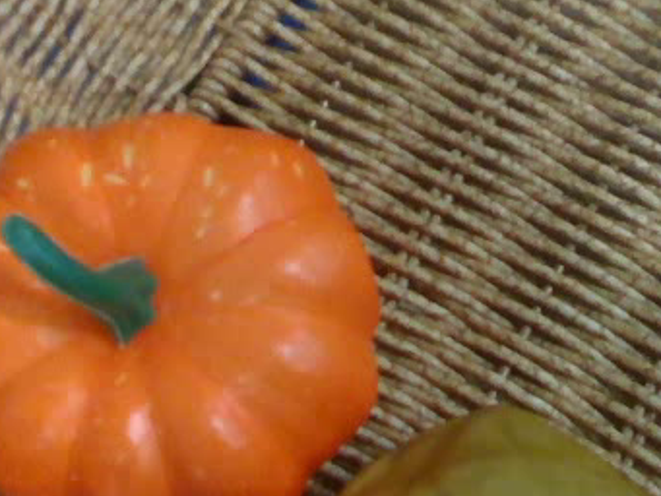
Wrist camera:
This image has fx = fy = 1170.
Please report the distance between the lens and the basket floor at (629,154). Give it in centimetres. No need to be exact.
25cm
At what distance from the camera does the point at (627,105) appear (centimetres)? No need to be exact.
26cm
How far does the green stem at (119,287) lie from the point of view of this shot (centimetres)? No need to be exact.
19cm
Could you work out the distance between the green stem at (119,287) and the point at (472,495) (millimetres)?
67mm
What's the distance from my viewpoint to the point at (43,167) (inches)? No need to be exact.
8in
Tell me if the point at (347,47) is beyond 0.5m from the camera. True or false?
false
